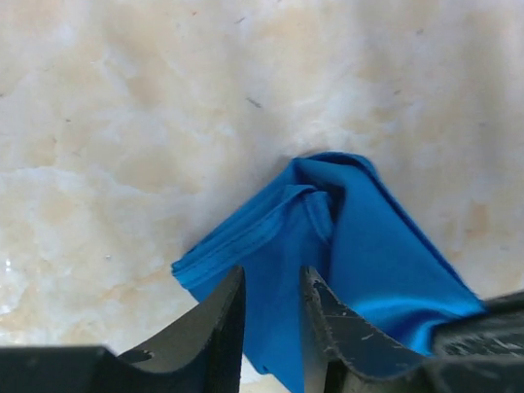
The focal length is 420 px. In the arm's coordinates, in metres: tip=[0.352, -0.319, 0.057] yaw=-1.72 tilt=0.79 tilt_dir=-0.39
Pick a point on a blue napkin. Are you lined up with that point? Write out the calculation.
Blue napkin: at (324, 220)
Where the gripper would land, going straight down: (259, 264)
Error right in the image ≈ 0.026 m
Error up in the image ≈ 0.018 m
Image right, in the arm's axes = (cos(yaw), sin(yaw)) = (cos(-1.72), sin(-1.72)) = (-0.149, -0.989)
Image up, in the arm's axes = (-sin(yaw), cos(yaw)) = (0.989, -0.149)
Move = error right × image right + error up × image up = 0.026 × (-0.149, -0.989) + 0.018 × (0.989, -0.149) = (0.014, -0.028) m
Goal = tip + move = (0.352, -0.319) + (0.014, -0.028) = (0.366, -0.347) m
Distance to move = √(0.014² + (-0.028)²) = 0.031 m
Lined up (within 0.02 m)? 0.031 ≥ 0.02, so no
